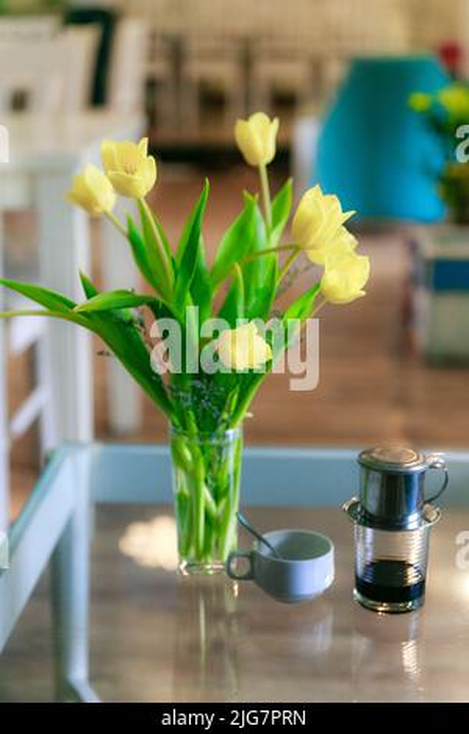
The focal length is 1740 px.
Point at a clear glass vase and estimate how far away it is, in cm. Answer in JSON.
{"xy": [205, 497], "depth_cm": 183.6}
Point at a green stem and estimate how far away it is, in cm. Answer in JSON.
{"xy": [160, 247], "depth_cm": 179.2}
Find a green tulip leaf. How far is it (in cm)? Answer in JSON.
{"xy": [189, 250], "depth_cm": 176.8}
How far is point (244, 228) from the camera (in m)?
1.881
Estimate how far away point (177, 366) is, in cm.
179.0
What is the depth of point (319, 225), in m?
1.709
